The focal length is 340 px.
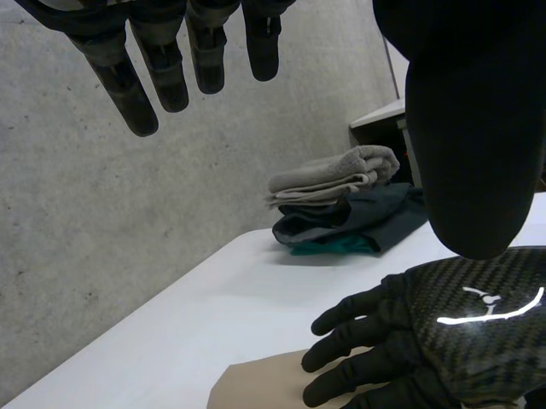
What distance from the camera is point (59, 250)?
0.580 meters

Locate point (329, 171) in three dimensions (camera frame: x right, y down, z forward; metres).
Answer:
(0.093, -0.060, 0.560)

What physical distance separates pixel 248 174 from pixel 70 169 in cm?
50.6

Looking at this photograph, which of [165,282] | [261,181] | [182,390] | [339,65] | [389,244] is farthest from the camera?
[339,65]

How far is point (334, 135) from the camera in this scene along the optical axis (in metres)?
1.538

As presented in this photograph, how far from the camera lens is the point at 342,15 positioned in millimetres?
1826

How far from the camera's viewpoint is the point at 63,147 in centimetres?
60.8

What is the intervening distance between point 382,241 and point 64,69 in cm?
65.7

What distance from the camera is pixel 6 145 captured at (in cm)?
54.0

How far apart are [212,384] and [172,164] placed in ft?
1.805

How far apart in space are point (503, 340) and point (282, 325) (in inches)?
12.18

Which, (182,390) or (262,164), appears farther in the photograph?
(262,164)

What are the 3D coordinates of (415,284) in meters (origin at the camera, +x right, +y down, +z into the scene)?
(0.093, 0.051, 0.219)

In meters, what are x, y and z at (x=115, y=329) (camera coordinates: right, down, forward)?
(-0.296, 0.228, 0.621)

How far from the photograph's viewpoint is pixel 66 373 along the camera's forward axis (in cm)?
52.0

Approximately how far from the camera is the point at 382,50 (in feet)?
7.798

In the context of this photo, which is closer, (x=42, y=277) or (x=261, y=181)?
(x=42, y=277)

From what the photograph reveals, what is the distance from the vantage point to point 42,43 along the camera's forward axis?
1.975 feet

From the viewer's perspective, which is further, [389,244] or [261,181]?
[261,181]

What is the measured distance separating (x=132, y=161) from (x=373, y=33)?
6.900 ft

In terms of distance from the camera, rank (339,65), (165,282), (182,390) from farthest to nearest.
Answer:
(339,65)
(165,282)
(182,390)

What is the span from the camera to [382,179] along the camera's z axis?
60.7 cm

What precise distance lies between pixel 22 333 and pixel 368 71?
2.099 meters
